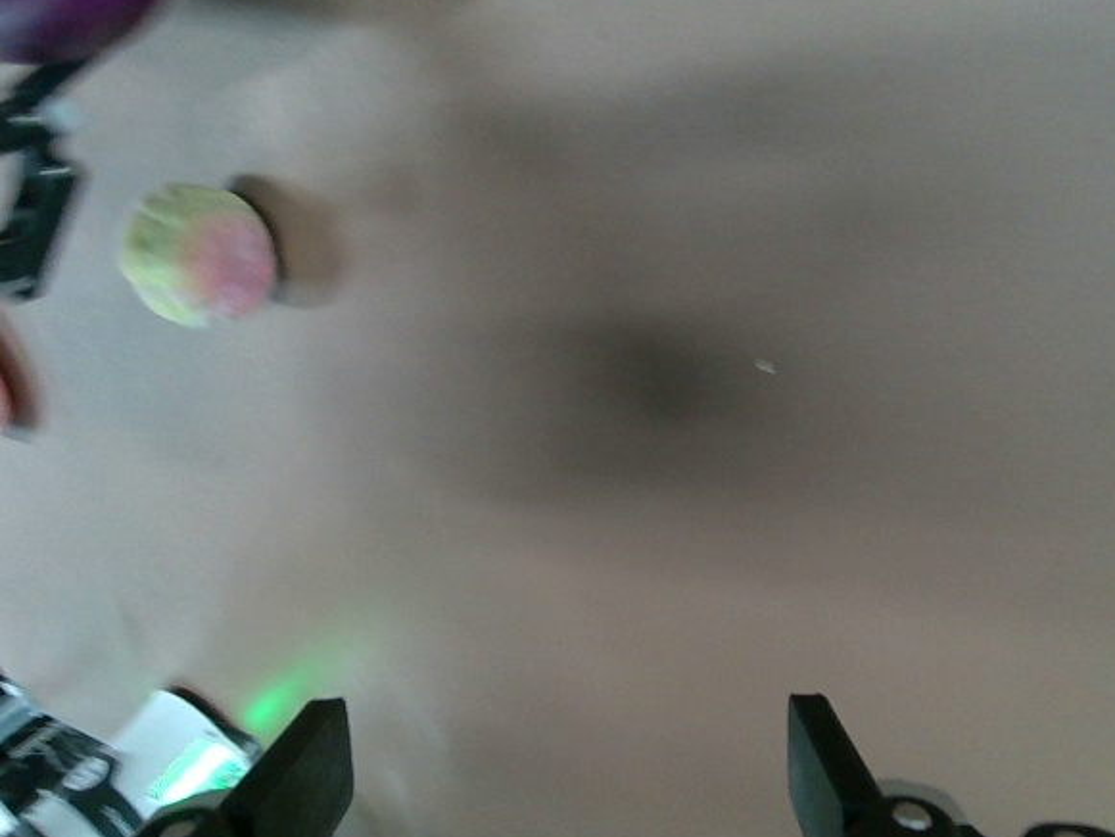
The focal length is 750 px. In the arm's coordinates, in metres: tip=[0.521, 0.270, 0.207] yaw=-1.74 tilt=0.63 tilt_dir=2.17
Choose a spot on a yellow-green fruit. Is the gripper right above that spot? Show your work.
Yellow-green fruit: at (198, 254)
Spot straight below the gripper: (809, 359)
Gap right in the picture ≈ -0.310 m
Gap up in the picture ≈ 0.022 m
Picture right, in the arm's axes = (cos(yaw), sin(yaw)) = (cos(-1.74), sin(-1.74)) = (-0.168, -0.986)
Picture up, in the arm's axes = (-sin(yaw), cos(yaw)) = (0.986, -0.168)
Move = gap right · picture right + gap up · picture up = -0.310 · (-0.168, -0.986) + 0.022 · (0.986, -0.168) = (0.074, 0.302) m
New position = tip + move = (0.521, 0.270) + (0.074, 0.302) = (0.595, 0.572) m
Distance to move = √(0.074² + 0.302²) = 0.311 m
Lined up (within 0.02 m)? 0.311 ≥ 0.02, so no
